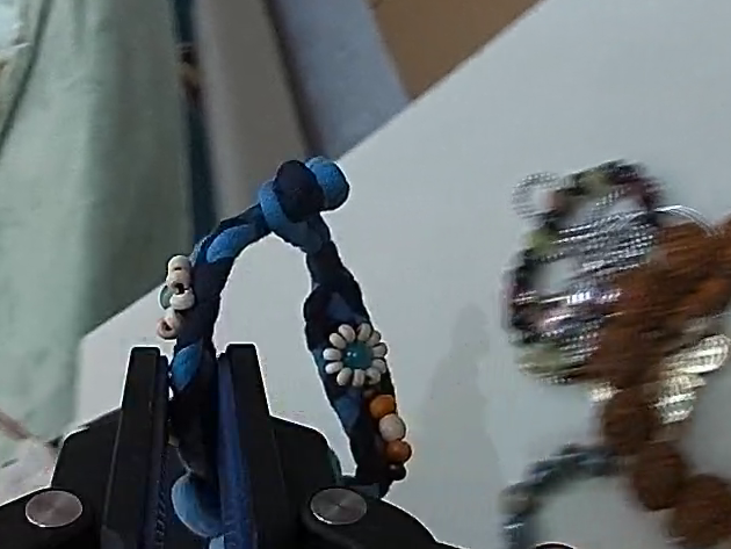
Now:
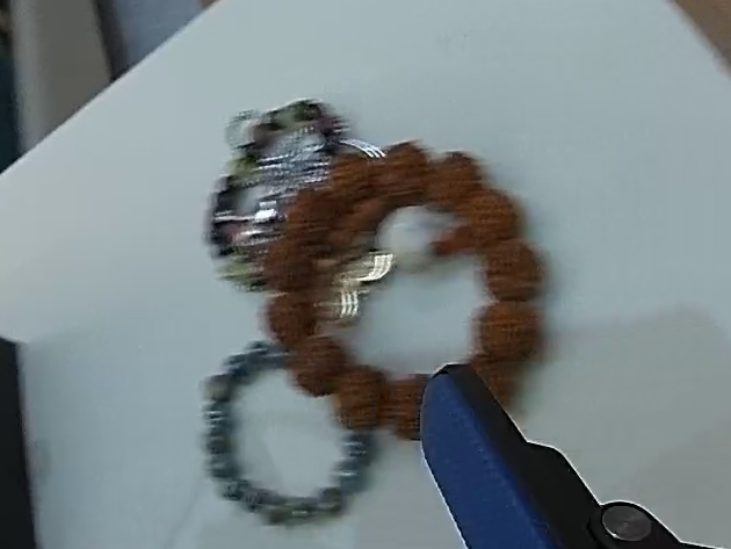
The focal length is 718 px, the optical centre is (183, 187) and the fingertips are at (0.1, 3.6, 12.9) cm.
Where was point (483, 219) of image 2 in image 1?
out of view
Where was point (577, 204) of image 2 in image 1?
out of view
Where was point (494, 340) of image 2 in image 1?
out of view
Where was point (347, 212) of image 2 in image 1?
[688, 293]
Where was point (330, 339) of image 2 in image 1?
[668, 444]
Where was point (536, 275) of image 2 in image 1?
out of view
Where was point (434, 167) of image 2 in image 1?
out of view
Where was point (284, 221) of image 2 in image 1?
[610, 304]
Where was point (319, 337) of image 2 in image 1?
[658, 441]
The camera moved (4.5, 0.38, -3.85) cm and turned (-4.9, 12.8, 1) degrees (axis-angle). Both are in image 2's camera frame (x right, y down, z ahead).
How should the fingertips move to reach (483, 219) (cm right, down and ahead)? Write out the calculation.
Match in image 1: out of view, so can't triangulate
Depth by eye ≈ 19.1 cm
Right of the camera ≈ 8.5 cm
Down from the camera ≈ 0.9 cm
Offset = (right, down, depth) - fingertips = (8.5, 0.9, 19.1) - (0.1, 3.6, 12.9) = (8.4, -2.7, 6.2) cm
Between the fingers? no
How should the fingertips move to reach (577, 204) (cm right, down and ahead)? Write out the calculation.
Match in image 1: out of view, so can't triangulate
Depth by eye ≈ 18.5 cm
Right of the camera ≈ 11.4 cm
Down from the camera ≈ 0.5 cm
Offset = (right, down, depth) - fingertips = (11.4, 0.5, 18.5) - (0.1, 3.6, 12.9) = (11.3, -3.1, 5.6) cm
Between the fingers? no
